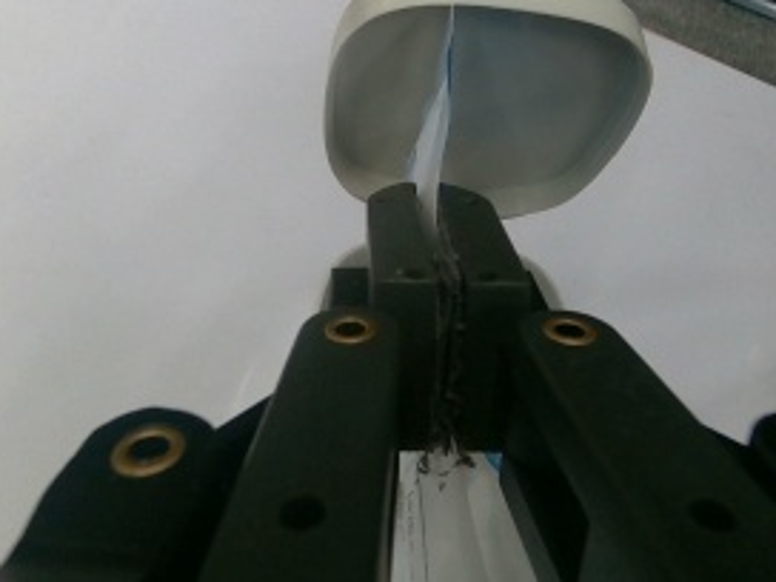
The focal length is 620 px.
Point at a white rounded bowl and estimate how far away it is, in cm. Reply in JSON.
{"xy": [520, 92], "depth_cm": 15.0}
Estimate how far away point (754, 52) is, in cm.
129.6
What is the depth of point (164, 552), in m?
0.052
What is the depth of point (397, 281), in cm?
8.8
